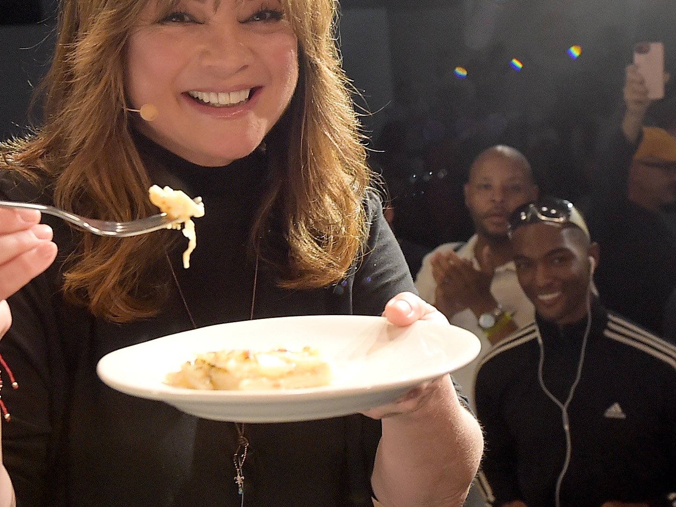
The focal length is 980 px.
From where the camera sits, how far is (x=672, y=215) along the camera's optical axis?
249 cm

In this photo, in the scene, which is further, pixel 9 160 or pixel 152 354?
pixel 9 160

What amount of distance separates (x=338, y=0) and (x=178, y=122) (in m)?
1.70

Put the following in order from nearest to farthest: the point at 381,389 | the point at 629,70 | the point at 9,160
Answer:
the point at 381,389
the point at 9,160
the point at 629,70

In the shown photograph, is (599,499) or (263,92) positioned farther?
(599,499)

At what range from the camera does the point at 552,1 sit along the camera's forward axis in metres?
2.61

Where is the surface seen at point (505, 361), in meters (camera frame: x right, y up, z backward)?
(0.45, -0.29, -2.64)

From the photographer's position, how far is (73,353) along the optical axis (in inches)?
41.4

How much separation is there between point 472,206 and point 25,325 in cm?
188

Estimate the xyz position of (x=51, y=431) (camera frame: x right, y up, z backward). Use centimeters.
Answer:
(-30, -19, -101)

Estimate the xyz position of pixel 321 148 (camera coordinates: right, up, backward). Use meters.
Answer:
(-0.02, 0.13, -1.22)

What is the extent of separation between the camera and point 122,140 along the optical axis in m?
1.11

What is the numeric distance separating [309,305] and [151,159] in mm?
254

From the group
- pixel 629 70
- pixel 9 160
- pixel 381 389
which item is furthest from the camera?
pixel 629 70

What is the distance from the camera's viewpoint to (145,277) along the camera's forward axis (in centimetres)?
109

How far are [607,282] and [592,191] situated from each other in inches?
9.5

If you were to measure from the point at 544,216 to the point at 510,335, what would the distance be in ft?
1.08

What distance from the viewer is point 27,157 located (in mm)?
1130

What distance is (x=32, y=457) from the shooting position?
988 mm

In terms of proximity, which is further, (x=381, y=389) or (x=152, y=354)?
(x=152, y=354)

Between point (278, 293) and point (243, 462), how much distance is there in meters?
0.20

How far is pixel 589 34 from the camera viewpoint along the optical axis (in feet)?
8.45

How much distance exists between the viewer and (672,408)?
8.07 feet
